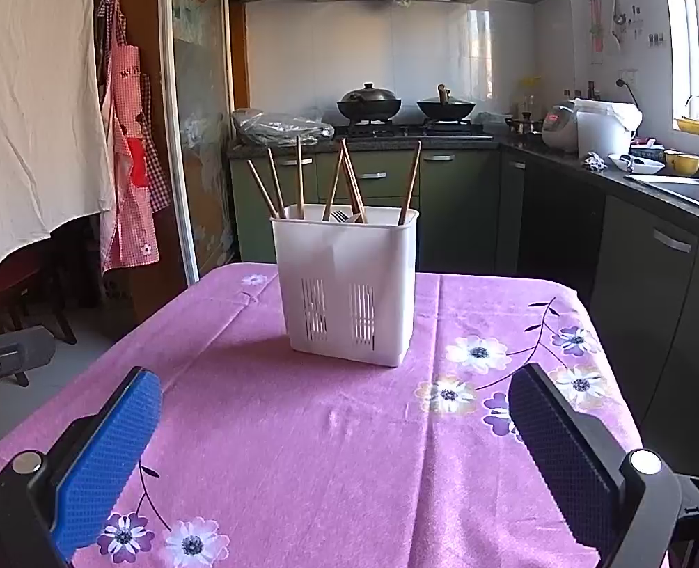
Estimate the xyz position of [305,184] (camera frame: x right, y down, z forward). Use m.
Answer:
(-0.203, -0.458, 1.942)

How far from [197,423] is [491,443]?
0.269m

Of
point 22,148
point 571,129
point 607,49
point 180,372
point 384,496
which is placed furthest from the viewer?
point 607,49

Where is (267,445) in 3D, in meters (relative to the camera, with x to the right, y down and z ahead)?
(-0.070, 0.143, 0.353)

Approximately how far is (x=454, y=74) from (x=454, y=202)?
0.862 metres

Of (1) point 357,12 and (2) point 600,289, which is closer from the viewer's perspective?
(2) point 600,289

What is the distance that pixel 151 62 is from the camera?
3.927 ft

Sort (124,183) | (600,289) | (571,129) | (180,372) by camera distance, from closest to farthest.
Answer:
(180,372) → (600,289) → (124,183) → (571,129)

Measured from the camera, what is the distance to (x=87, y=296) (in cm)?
214.1

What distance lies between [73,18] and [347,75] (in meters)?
1.536

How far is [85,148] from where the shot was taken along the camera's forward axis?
46.72 inches

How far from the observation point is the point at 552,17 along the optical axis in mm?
1864

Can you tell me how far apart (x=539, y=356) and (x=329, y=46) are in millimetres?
2225

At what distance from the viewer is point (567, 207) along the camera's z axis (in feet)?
4.264

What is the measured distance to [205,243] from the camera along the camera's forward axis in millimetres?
1642

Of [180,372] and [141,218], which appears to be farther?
[141,218]

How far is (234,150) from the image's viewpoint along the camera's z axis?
1.855m

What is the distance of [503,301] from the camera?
579mm

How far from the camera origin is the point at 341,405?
40.2cm

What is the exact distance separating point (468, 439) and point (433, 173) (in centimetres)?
172.0

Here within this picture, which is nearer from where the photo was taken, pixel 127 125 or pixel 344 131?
pixel 127 125

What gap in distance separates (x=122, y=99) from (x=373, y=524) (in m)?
1.428

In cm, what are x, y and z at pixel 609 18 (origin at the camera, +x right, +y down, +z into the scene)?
(126.0, -122.2, 146.4)
